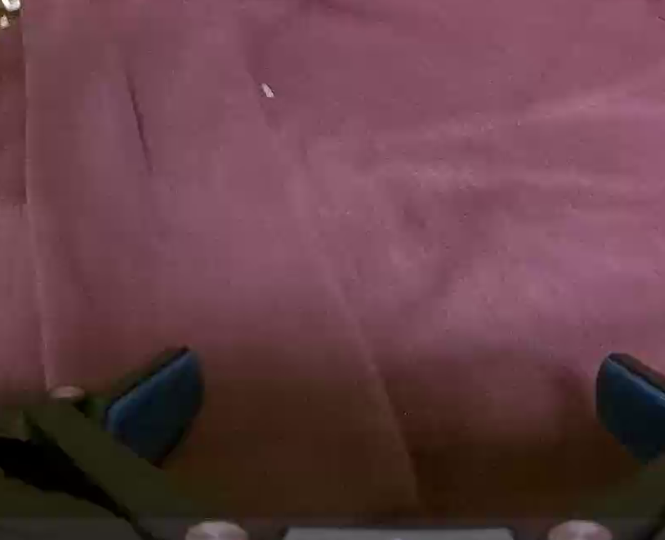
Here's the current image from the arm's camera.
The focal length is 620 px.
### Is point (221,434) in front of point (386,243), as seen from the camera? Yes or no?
Yes

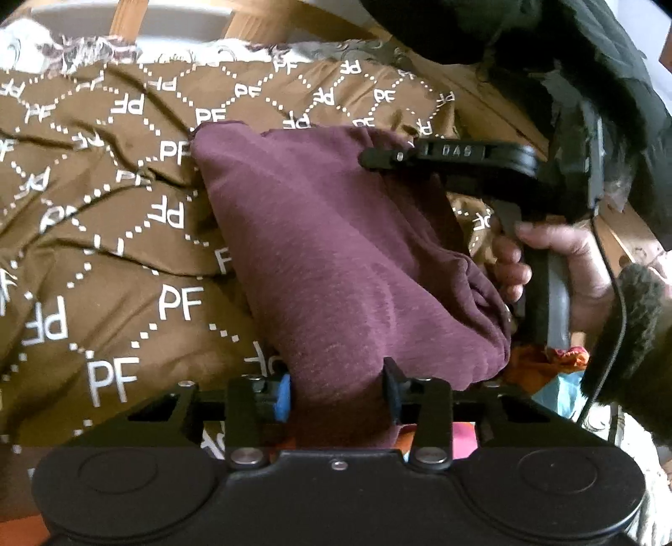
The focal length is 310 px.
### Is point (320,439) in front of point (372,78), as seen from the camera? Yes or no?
Yes

